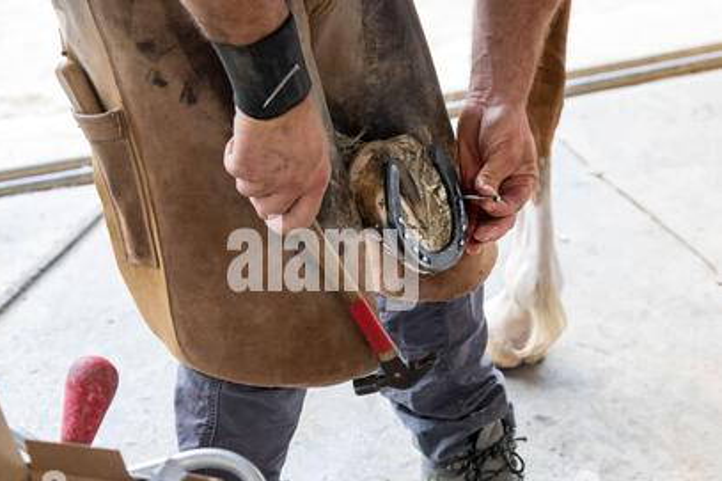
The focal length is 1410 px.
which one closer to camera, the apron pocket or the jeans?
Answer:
the apron pocket
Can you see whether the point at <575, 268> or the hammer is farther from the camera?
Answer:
the point at <575, 268>
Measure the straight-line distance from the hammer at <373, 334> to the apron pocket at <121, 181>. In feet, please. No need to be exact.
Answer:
about 1 ft
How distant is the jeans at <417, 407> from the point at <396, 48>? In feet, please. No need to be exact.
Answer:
about 2 ft
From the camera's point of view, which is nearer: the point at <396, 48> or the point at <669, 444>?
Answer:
the point at <396, 48>
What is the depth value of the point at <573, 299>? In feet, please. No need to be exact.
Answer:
about 8 ft
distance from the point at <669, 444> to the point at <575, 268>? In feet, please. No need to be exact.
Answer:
about 2 ft
